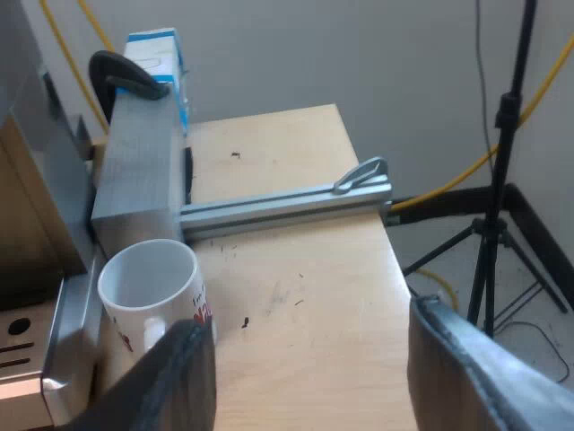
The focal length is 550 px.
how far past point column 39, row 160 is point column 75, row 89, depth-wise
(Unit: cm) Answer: 85.3 centimeters
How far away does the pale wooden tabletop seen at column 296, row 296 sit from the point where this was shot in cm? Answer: 54.6 centimeters
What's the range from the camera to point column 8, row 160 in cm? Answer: 44.1 centimeters
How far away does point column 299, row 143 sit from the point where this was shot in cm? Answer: 75.7 centimeters
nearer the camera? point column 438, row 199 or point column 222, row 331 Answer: Point column 222, row 331
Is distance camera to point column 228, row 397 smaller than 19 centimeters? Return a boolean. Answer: False
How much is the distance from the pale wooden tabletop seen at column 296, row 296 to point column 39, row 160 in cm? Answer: 26.3 centimeters
